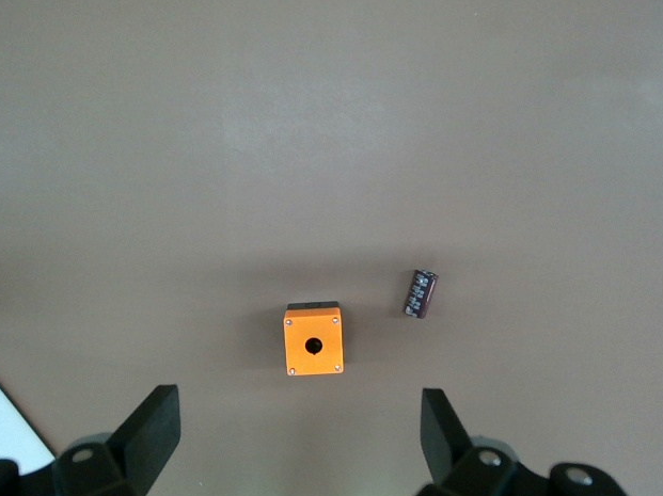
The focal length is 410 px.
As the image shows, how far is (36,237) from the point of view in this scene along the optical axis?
21.73 inches

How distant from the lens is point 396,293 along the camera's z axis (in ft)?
1.888

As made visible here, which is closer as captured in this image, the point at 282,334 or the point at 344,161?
the point at 344,161

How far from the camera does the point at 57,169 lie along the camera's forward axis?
0.538 m

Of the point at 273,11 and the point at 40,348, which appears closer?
the point at 273,11

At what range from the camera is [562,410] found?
0.611 meters

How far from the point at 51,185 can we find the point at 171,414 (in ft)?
1.723

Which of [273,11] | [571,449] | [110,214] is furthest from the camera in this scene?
[571,449]

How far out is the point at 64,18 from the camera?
1.664ft

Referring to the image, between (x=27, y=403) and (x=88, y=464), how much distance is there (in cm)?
63.7

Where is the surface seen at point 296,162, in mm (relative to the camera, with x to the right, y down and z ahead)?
(-46, -112, 543)

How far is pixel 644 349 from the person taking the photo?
59.7 cm

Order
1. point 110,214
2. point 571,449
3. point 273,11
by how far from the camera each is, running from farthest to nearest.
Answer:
1. point 571,449
2. point 110,214
3. point 273,11

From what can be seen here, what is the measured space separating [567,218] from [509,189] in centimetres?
9.2

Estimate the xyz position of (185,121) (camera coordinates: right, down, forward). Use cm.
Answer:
(-18.9, -16.4, 53.1)

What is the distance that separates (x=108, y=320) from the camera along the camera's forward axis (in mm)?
573

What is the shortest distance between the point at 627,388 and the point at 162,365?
681 mm

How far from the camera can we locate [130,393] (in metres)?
0.592

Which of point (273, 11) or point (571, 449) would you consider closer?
point (273, 11)

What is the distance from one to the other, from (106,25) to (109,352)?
43.4 centimetres

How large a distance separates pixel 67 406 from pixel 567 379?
2.397ft

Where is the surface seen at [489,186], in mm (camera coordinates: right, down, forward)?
(212, -83, 553)

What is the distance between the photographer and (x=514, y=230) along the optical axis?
564 millimetres
